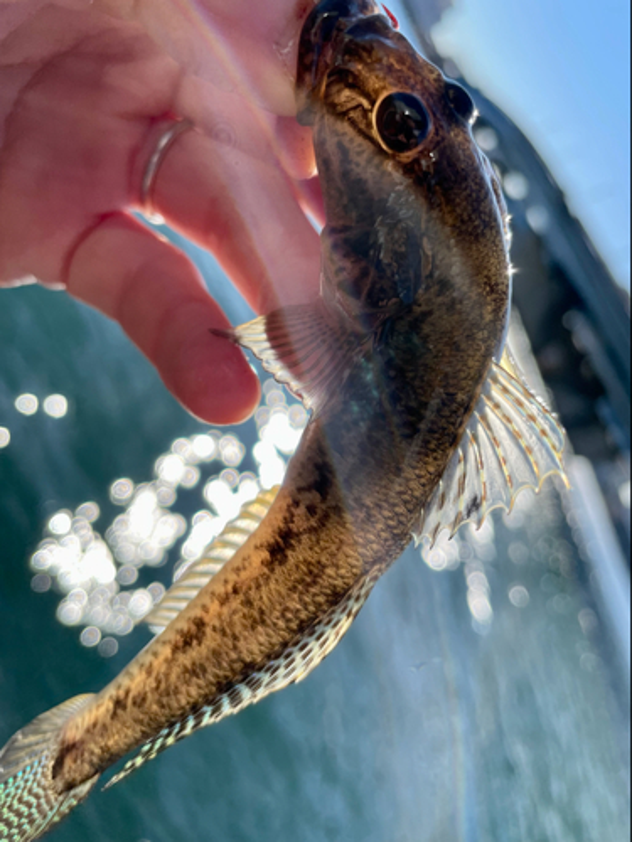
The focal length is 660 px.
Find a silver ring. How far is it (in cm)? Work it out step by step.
Location: (157, 164)
Opposite edges: (144, 214), (176, 120)
Size in the image = √((176 − 144)² + (214 − 120)²) = 99 px
Actual size ≈ 1.9 cm
Distance = focal length × actual size / size in the image = 660 × 1.9 / 99 = 12.7 cm
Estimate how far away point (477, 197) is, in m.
0.097
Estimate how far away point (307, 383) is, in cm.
10.0
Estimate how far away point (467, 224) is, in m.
0.097
